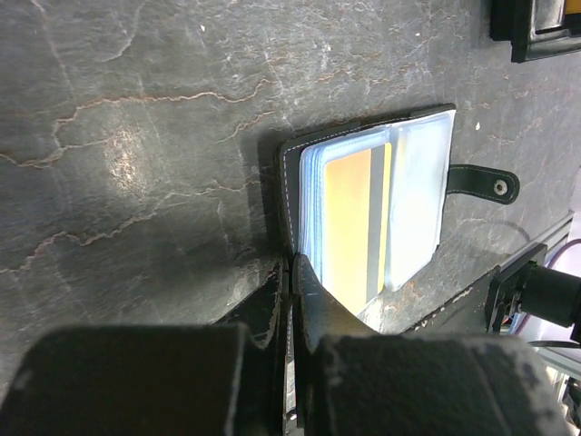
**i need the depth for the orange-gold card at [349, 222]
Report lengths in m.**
approx. 0.166 metres

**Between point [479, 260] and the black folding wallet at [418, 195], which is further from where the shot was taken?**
point [479, 260]

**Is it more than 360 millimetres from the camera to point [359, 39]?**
no

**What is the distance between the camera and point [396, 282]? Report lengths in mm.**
approx. 212 millimetres

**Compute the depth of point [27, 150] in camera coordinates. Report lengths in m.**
approx. 0.088 metres

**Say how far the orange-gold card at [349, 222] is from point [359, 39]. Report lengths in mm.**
approx. 83 millimetres

